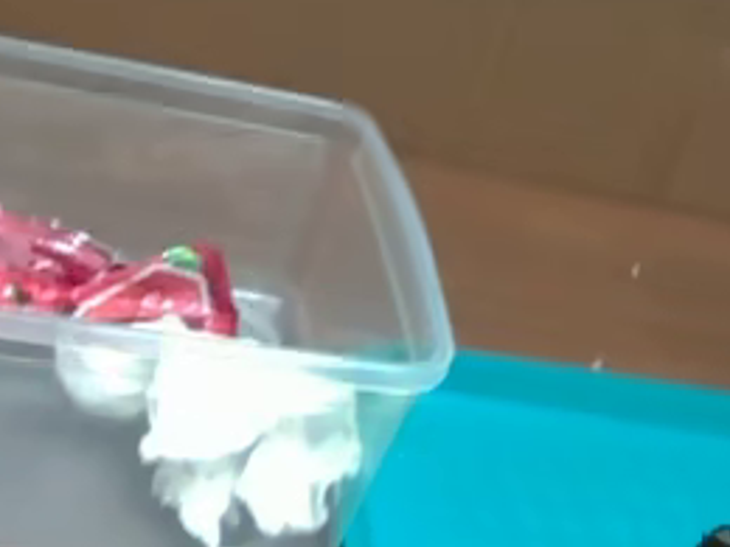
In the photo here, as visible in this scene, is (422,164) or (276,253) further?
(422,164)

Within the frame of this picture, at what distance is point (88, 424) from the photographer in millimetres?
242

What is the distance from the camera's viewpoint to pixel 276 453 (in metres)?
0.256

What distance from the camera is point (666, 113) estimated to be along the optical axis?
0.644 metres

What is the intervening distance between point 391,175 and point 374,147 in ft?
0.075

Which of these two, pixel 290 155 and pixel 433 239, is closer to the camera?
pixel 290 155

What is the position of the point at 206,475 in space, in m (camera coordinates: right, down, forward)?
(-0.046, 0.058, 0.259)

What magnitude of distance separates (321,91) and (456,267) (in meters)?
0.168

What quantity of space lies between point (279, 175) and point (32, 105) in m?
0.109

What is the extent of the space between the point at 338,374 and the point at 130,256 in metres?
0.207

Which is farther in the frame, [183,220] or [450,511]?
[183,220]

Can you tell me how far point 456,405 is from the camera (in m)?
0.404

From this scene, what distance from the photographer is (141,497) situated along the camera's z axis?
10.31 inches

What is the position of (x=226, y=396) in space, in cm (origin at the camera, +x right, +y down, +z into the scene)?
(-3.7, 3.2, 23.8)

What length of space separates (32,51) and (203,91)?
7.2 centimetres

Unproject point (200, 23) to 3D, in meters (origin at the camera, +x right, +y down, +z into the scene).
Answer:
(-0.106, -0.161, 0.573)

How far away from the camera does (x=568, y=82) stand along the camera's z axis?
0.624 metres

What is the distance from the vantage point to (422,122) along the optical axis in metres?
0.627

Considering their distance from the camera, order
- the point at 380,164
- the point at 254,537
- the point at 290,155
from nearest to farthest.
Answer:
the point at 254,537 < the point at 380,164 < the point at 290,155

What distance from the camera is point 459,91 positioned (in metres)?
0.617

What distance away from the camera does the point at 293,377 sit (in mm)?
235

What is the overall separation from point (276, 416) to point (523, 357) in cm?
23.7

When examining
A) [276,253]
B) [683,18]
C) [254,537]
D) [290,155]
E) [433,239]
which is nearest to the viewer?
[254,537]
